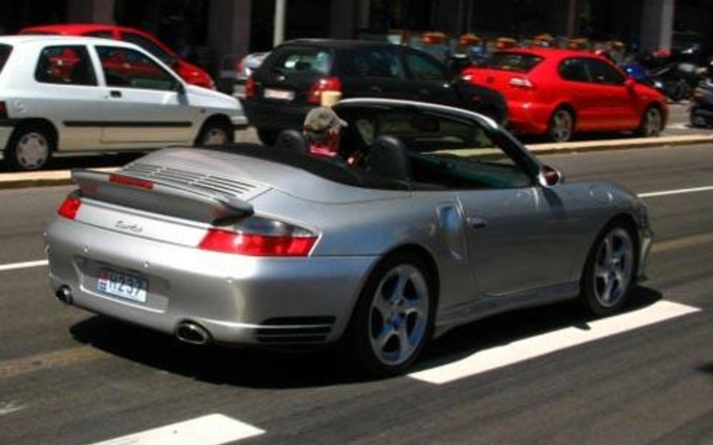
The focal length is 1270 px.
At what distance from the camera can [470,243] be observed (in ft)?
23.7

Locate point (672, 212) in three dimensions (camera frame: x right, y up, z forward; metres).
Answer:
(3.54, 0.10, 14.56)

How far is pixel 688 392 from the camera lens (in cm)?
705

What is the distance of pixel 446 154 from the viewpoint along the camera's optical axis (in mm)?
7943

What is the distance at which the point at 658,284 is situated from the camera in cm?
1021

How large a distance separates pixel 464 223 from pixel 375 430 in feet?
5.49

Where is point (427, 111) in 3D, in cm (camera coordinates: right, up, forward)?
(44, 69, 796)

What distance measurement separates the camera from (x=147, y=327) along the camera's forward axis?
6416mm

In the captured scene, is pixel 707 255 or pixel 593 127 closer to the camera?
pixel 707 255

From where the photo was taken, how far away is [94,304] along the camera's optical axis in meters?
6.65

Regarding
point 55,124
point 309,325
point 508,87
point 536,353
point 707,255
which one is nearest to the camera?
point 309,325

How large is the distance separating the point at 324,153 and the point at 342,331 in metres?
2.05

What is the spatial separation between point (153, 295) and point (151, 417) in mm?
742

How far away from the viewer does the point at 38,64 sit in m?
14.0

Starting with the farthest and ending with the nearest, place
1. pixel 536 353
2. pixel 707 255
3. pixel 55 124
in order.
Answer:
pixel 55 124, pixel 707 255, pixel 536 353

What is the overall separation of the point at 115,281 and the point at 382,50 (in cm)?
1273

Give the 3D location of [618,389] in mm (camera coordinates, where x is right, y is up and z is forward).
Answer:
(1419, -910, 6985)

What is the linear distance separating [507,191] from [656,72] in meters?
29.7

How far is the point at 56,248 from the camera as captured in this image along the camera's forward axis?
22.5 ft

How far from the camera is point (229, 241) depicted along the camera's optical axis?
245 inches

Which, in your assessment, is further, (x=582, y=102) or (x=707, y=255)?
(x=582, y=102)

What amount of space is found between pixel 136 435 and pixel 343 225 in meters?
1.56

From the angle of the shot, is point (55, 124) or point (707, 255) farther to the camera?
point (55, 124)
